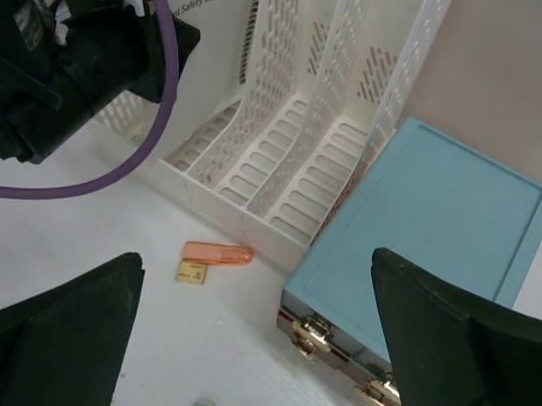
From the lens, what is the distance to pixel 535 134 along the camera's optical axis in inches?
18.72

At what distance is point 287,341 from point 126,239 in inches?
9.29

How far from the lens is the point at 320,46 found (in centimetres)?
52.4

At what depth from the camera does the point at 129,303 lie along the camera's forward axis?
13.4 centimetres

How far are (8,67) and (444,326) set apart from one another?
0.767ft

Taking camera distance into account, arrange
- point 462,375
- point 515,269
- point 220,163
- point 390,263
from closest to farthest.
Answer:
point 462,375
point 390,263
point 515,269
point 220,163

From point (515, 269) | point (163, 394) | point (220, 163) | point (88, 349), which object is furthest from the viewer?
point (220, 163)

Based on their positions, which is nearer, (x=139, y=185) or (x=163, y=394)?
(x=163, y=394)

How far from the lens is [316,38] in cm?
51.6

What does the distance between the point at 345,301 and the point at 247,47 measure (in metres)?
0.304

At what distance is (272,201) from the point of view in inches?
20.12

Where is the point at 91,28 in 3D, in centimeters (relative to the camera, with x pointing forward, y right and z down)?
(26.5, -12.0, -11.7)

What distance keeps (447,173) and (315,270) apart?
0.166m

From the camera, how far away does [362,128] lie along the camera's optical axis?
0.583 meters

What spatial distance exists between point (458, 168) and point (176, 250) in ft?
1.093

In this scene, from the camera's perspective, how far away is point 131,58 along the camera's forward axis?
28.5 cm

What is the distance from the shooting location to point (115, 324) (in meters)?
0.122

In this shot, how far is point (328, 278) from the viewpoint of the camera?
32.9cm

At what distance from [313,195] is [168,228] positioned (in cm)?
19.4

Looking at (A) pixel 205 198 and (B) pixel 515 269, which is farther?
(A) pixel 205 198

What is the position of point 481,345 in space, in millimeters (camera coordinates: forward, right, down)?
(72, 38, 26)

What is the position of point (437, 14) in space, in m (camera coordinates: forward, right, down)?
(0.374, 0.157, -0.178)
